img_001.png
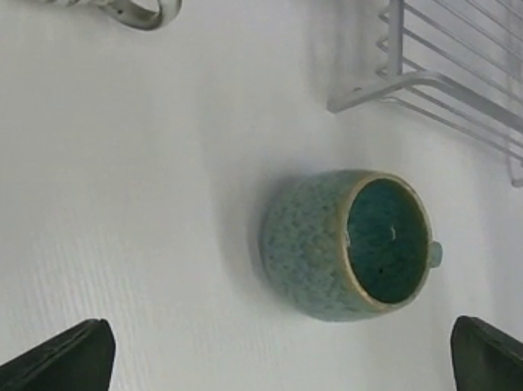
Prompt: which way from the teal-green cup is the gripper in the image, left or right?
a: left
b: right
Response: a

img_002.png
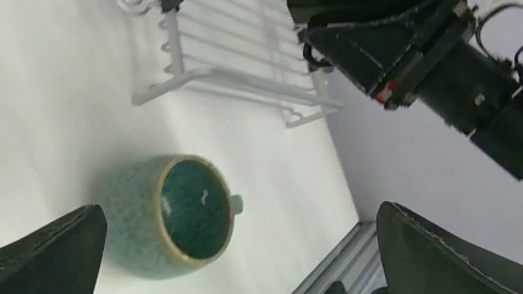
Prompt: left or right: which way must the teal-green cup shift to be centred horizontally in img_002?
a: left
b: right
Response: b

